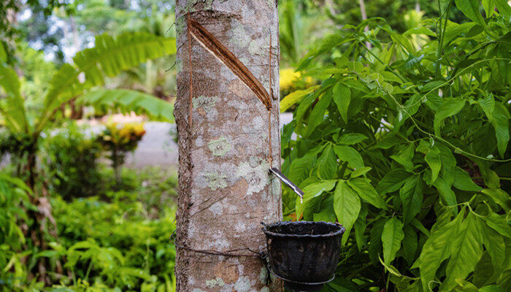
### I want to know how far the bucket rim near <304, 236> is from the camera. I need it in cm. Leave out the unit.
93.3

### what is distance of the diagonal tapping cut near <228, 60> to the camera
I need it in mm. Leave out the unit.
1002

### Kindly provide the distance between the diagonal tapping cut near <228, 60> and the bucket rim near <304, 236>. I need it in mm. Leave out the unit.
349

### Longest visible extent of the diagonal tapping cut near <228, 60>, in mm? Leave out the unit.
219

